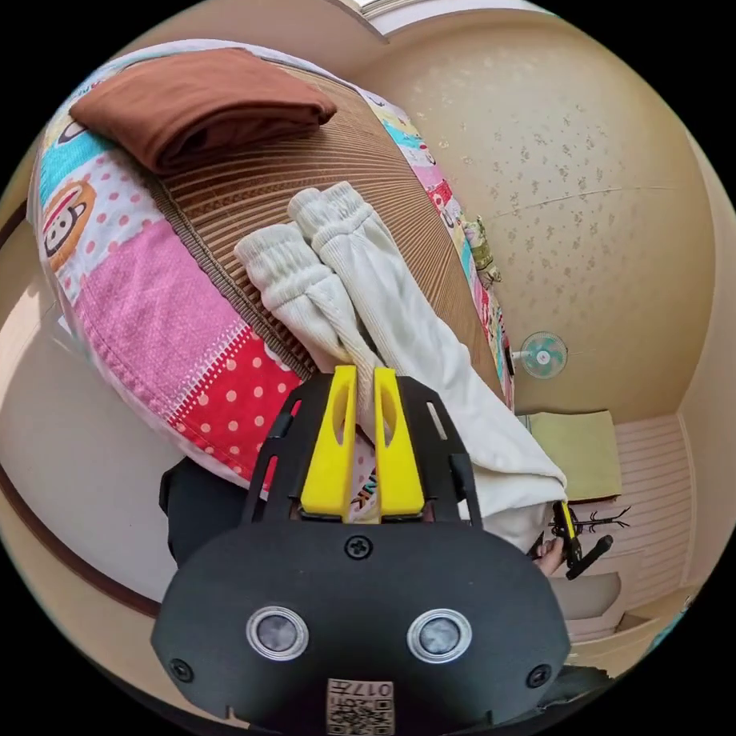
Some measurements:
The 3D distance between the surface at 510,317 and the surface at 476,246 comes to 69.9 cm.
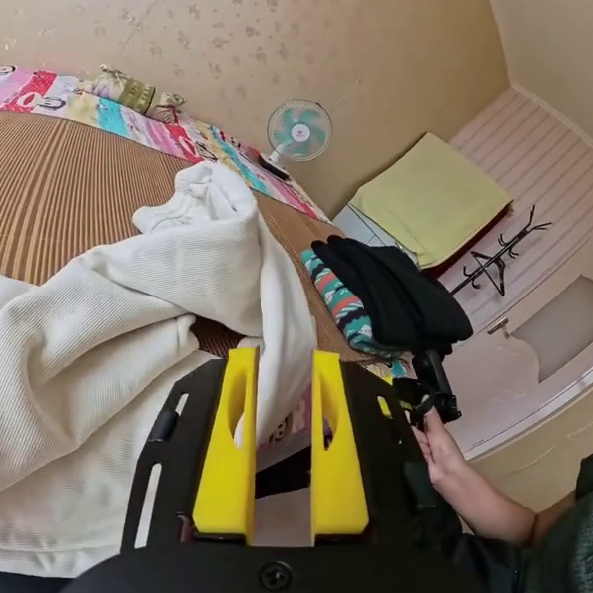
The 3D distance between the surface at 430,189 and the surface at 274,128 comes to 128.1 cm.
